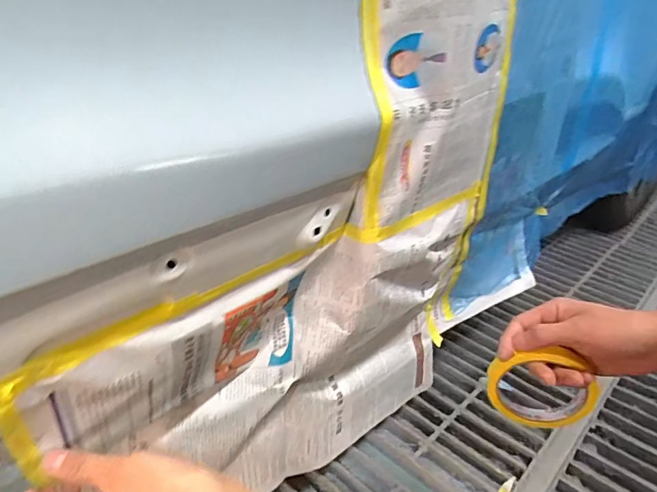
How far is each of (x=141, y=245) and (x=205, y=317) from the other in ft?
0.401

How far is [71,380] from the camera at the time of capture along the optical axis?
0.315 meters

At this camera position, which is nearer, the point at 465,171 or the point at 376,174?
the point at 376,174

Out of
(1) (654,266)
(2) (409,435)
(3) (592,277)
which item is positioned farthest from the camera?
(1) (654,266)

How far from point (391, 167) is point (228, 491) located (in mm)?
297

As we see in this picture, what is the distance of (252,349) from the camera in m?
0.496

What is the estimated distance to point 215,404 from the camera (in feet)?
1.631

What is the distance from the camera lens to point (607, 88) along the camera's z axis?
85.5 centimetres

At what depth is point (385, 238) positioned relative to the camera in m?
0.459

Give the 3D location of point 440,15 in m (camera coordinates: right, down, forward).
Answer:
(0.095, -0.197, 0.400)

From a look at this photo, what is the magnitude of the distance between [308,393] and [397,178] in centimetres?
28.9

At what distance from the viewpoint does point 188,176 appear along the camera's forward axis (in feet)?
0.892

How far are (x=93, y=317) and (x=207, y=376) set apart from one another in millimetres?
180

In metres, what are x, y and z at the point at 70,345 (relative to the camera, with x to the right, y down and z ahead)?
(-0.171, 0.066, 0.298)

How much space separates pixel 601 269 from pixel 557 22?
0.914 m

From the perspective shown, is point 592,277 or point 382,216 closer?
point 382,216

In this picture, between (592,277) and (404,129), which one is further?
(592,277)

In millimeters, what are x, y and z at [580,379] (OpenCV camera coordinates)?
(224, 119, 422)

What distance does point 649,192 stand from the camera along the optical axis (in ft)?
5.566

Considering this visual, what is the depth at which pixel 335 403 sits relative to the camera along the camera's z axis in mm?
591

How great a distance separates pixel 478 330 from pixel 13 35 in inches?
37.21

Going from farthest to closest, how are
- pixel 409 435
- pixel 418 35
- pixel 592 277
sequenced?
pixel 592 277 → pixel 409 435 → pixel 418 35

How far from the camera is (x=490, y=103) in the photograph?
516 mm
